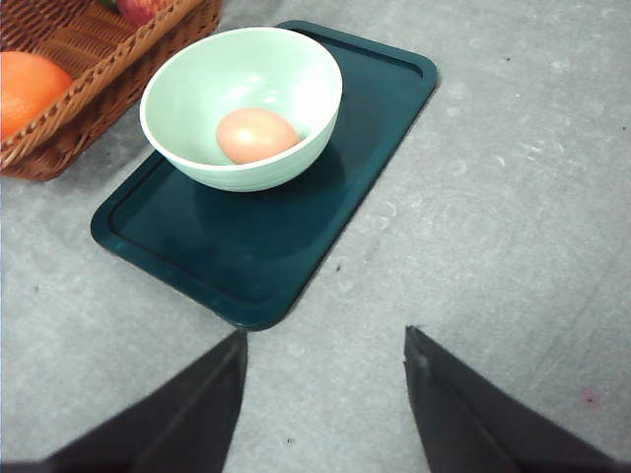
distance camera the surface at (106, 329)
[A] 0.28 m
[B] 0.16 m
A
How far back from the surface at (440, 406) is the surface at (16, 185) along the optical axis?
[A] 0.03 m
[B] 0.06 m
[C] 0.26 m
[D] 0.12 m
C
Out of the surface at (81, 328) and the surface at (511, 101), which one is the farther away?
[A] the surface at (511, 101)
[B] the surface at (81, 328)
A
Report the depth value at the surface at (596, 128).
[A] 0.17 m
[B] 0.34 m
B
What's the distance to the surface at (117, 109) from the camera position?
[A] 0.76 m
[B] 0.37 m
B
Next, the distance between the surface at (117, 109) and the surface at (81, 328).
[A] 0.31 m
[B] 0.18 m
B
